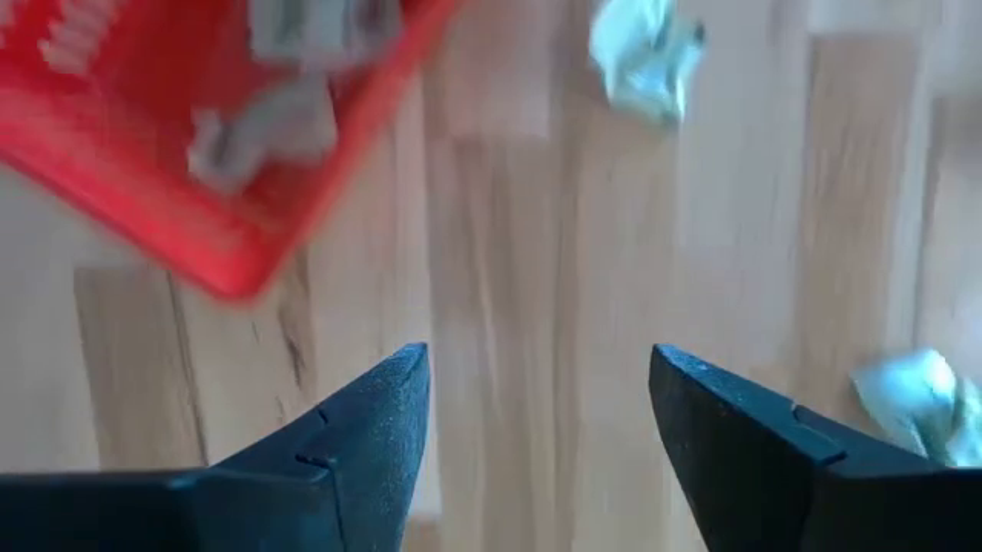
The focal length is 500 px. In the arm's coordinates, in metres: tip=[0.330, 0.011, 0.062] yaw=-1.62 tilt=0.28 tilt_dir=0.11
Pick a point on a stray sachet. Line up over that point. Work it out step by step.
Stray sachet: at (646, 45)
Where the gripper would land: (536, 312)
Offset right in the picture ≈ 0.033 m
Offset up in the picture ≈ 0.088 m
Picture right, in the arm's axes = (cos(yaw), sin(yaw)) = (cos(-1.62), sin(-1.62)) = (-0.049, -0.999)
Picture up, in the arm's axes = (-sin(yaw), cos(yaw)) = (0.999, -0.049)
Move = offset right × picture right + offset up × picture up = 0.033 × (-0.049, -0.999) + 0.088 × (0.999, -0.049) = (0.086, -0.037) m
New position = tip + move = (0.330, 0.011) + (0.086, -0.037) = (0.416, -0.026) m
Distance to move = √(0.086² + (-0.037)²) = 0.094 m
Lined up to begin with (within 0.02 m)? 0.094 ≥ 0.02, so no
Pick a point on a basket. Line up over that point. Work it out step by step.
Basket: at (103, 85)
Where the gripper would land: (536, 312)
Offset right in the picture ≈ -0.148 m
Offset up in the picture ≈ 0.079 m
Picture right, in the arm's axes = (cos(yaw), sin(yaw)) = (cos(-1.62), sin(-1.62)) = (-0.049, -0.999)
Picture up, in the arm's axes = (-sin(yaw), cos(yaw)) = (0.999, -0.049)
Move = offset right × picture right + offset up × picture up = -0.148 × (-0.049, -0.999) + 0.079 × (0.999, -0.049) = (0.086, 0.144) m
New position = tip + move = (0.330, 0.011) + (0.086, 0.144) = (0.416, 0.155) m
Distance to move = √(0.086² + 0.144²) = 0.168 m
Lined up to begin with (within 0.02 m)? 0.168 ≥ 0.02, so no
